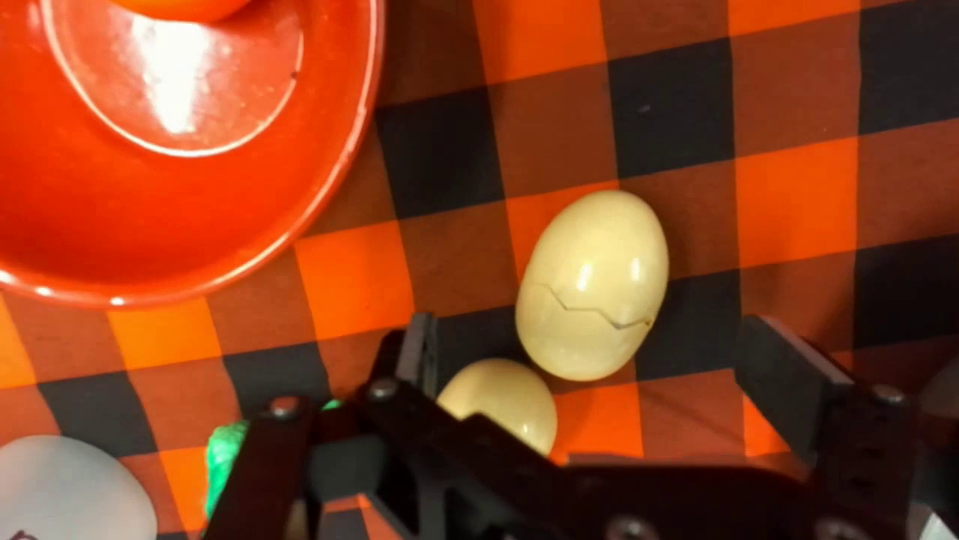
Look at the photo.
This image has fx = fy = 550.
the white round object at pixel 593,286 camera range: 15.9 centimeters
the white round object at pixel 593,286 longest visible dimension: 6.0 centimeters
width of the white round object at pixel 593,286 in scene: 4.1 centimeters
